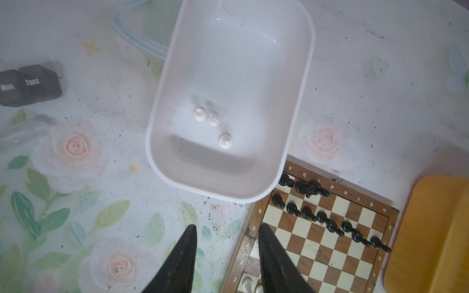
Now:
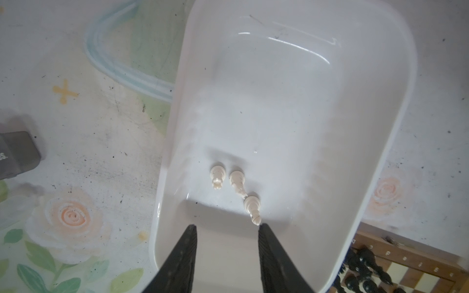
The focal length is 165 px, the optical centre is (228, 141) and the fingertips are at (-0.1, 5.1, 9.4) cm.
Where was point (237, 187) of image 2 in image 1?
[214, 127]
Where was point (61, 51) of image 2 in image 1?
[94, 20]
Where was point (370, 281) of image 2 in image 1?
[322, 212]
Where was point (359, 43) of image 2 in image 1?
[285, 24]
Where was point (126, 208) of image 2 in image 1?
[123, 141]
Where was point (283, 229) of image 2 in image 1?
[251, 165]
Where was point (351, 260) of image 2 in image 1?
[303, 188]
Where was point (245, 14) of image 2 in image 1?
[220, 7]
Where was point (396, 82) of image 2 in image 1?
[306, 42]
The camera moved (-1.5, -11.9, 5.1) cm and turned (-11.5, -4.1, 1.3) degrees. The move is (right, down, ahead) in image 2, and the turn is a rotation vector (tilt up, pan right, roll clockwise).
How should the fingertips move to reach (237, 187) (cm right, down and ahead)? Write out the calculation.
Same point in image 1: (214, 127)
Lens distortion: small
With the camera's turn undone = (214, 127) rotated by (11.5, 4.1, -1.3) degrees = (225, 93)
Shift in y = 93 - 187 = -94 px
Pixels from centre = 93 - 141 = -48 px
Depth = (focal length · move down - pixels from centre · move ahead) / shift = (165 · (-11.9) - (-48) · 5.1) / (-94) = (-1963.5 - (-244.8)) / (-94) = -1718.7 / (-94) = 18.3 cm
Right of the camera ≈ 0.9 cm
Down from the camera ≈ 4.8 cm
From the fingertips = (right, down, depth) - fingertips = (0.9, 4.8, 18.3) - (-0.1, 5.1, 9.4) = (1.0, -0.3, 8.9) cm
Would closing now pinch that exact spot? no
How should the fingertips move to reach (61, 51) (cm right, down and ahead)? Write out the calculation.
Same point in image 1: (94, 20)
Lens distortion: small, but non-square pixels can throw off triangulation
Depth ≈ 16.1 cm
Right of the camera ≈ -16.4 cm
Down from the camera ≈ -8.2 cm
From the fingertips = (right, down, depth) - fingertips = (-16.4, -8.2, 16.1) - (-0.1, 5.1, 9.4) = (-16.3, -13.3, 6.7) cm
Would closing now pinch that exact spot? no
